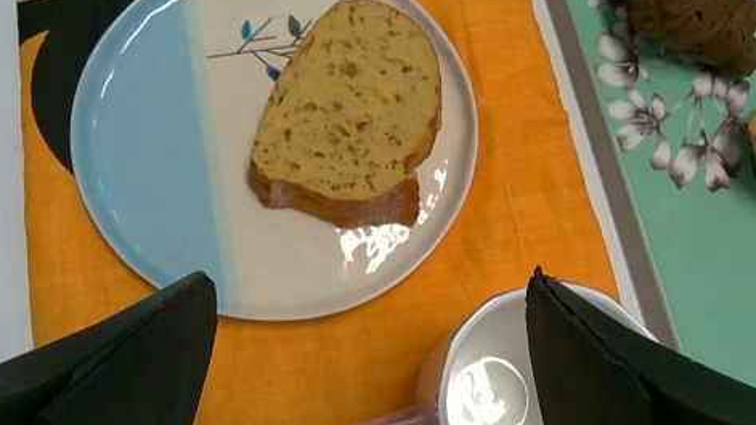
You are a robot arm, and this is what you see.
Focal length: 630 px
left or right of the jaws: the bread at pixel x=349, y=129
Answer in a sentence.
Relative to my fingers, the bread at pixel x=349, y=129 is on my left.
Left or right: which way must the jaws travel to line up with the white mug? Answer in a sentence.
The side of the gripper that the white mug is on is the right.
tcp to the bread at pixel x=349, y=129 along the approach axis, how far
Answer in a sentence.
In the gripper's forward direction, the gap from the tips to the bread at pixel x=349, y=129 measures 15.2 centimetres.
